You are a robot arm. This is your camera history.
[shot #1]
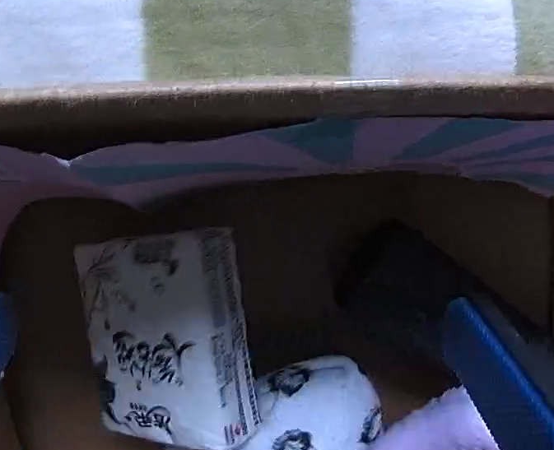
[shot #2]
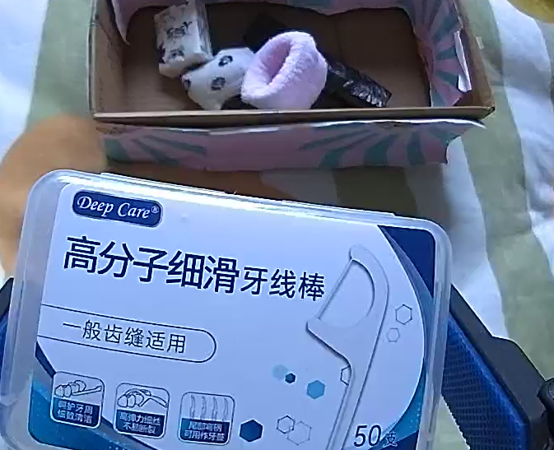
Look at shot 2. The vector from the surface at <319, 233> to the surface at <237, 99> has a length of 0.363 metres.
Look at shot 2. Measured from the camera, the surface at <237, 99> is 0.441 metres away.
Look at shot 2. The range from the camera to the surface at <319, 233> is 0.098 metres.
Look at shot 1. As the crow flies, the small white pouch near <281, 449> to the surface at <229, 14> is 0.136 metres.
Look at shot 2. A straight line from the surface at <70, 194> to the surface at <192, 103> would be 0.380 metres long.
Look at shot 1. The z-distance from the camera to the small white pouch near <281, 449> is 0.132 metres.
